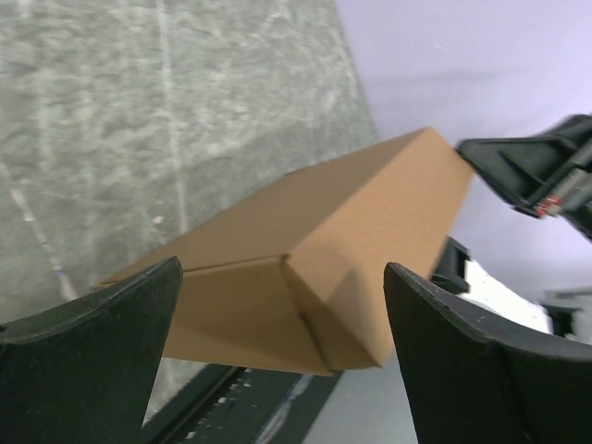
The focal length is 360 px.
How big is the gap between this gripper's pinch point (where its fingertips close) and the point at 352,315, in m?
0.037

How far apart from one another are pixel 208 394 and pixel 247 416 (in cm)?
5.1

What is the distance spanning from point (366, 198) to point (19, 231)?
219mm

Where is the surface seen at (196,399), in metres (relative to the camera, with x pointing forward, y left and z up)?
(0.311, 0.085, -0.151)

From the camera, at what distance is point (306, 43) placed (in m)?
0.551

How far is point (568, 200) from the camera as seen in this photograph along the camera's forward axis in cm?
30.7

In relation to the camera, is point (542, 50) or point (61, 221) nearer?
point (61, 221)

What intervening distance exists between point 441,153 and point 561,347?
26.9 cm

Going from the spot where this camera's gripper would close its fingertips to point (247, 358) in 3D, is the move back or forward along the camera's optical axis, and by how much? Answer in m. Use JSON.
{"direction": "forward", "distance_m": 0.058}

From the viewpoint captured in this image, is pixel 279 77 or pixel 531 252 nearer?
pixel 279 77

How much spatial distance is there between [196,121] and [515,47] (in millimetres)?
532

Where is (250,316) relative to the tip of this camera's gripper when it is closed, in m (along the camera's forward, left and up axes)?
(0.026, 0.016, -0.027)

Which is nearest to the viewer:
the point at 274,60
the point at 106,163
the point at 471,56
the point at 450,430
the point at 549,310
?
the point at 450,430

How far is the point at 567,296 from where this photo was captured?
68.9 cm

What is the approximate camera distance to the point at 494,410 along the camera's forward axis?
2.60 inches

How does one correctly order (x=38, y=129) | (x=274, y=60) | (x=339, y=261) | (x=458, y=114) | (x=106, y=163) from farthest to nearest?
1. (x=458, y=114)
2. (x=274, y=60)
3. (x=106, y=163)
4. (x=38, y=129)
5. (x=339, y=261)

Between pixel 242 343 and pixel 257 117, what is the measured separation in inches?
11.95

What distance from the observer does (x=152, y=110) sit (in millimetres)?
321

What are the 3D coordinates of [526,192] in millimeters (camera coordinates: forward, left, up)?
(324, -210, 28)

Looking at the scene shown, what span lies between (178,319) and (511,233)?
0.687 meters

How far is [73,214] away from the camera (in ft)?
0.842

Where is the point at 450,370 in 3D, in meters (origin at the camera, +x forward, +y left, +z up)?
(0.084, -0.037, -0.034)

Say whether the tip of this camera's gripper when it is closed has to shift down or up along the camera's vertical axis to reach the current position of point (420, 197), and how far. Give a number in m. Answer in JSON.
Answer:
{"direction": "up", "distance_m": 0.036}

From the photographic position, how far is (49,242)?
0.242 metres

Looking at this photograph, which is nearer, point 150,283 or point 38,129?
point 150,283

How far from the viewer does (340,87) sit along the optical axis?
0.615 meters

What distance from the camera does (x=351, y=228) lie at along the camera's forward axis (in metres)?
0.180
